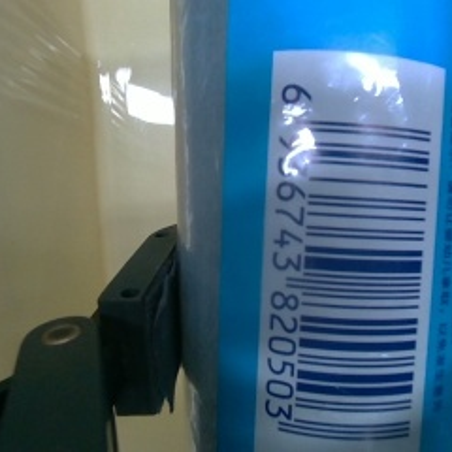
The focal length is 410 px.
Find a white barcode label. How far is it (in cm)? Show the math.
Pixel: (356, 100)
Opposite edges: (265, 249), (432, 258)
Span in pixels = sqrt((432 - 265)^2 + (258 - 249)^2) = 167 px
Physical span: about 2.7 cm
Distance from the camera = focal length * physical span / span in pixels = 410 * 2.7 / 167 = 6.6 cm
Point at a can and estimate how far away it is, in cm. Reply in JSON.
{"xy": [328, 127], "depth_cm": 6.1}
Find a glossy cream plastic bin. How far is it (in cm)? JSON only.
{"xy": [53, 142], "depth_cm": 22.2}
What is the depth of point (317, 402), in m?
0.065
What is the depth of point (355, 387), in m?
0.065
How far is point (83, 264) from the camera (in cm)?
25.6
